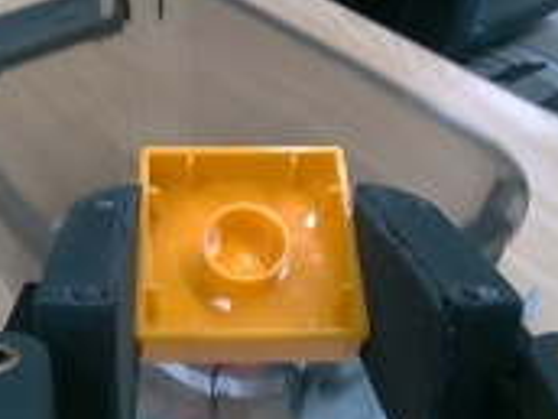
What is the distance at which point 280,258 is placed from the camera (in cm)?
9.7

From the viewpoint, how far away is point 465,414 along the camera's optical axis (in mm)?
78

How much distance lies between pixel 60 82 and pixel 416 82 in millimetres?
286

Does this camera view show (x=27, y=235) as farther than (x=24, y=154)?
No

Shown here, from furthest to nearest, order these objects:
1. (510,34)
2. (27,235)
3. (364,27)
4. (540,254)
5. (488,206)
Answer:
(510,34) > (364,27) > (540,254) > (488,206) > (27,235)

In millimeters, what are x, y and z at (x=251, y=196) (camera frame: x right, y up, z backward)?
(-5, 2, -117)

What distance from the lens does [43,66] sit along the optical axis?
0.350 m

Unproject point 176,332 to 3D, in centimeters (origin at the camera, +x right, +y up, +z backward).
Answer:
(-1.3, -1.6, -9.1)

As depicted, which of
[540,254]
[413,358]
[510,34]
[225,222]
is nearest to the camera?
[413,358]

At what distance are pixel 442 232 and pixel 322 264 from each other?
0.83 inches

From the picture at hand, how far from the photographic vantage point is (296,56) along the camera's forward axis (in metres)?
0.332

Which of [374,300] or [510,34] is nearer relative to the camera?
[374,300]

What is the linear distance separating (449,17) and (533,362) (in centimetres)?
163.2

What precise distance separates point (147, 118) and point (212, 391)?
25.2 centimetres

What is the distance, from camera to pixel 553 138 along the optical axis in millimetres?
507

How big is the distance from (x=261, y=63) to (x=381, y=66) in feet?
0.758

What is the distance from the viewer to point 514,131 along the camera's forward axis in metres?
0.510

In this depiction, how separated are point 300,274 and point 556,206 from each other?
0.386 metres

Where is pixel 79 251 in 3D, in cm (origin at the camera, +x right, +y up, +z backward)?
(-2.4, -0.5, -8.2)

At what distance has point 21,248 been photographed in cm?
21.9

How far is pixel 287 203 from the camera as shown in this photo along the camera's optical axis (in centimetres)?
11.7

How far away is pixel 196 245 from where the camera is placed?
107mm

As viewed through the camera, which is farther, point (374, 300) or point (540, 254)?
point (540, 254)
